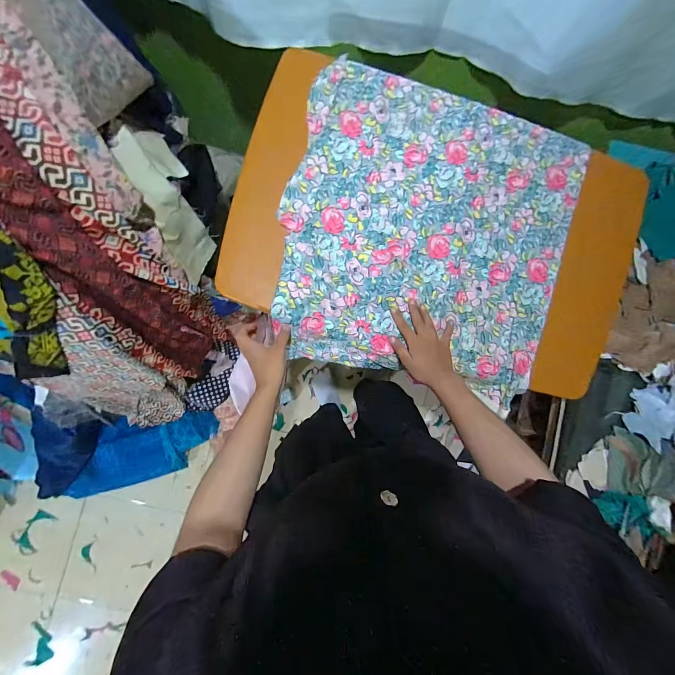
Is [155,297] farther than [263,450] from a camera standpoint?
Yes

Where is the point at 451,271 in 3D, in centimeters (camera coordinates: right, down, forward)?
(21.0, -12.2, 56.0)

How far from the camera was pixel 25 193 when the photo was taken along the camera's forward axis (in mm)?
433

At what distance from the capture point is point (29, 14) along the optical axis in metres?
0.43

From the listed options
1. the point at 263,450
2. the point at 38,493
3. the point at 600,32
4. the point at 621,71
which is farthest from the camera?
the point at 38,493

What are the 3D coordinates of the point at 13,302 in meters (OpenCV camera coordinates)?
(-0.524, -0.057, 0.493)

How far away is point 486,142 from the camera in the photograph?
55.3 cm

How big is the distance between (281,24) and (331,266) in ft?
1.72

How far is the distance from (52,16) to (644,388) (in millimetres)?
1267

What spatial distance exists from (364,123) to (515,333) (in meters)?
0.47

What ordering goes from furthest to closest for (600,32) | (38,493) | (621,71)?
(38,493), (621,71), (600,32)

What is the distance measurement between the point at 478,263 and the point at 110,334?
29.23 inches

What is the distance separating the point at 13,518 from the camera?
1.13m

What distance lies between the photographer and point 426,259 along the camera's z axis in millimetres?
560

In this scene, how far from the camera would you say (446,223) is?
560mm

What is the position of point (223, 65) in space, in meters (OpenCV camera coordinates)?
(-0.340, -0.810, 0.906)

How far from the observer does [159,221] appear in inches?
24.49

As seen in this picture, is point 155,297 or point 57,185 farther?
point 155,297

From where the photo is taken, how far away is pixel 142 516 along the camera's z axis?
1251mm

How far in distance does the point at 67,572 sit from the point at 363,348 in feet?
4.88

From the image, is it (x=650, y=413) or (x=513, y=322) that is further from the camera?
(x=650, y=413)

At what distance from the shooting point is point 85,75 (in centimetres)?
47.8

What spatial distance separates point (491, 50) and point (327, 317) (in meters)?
0.66
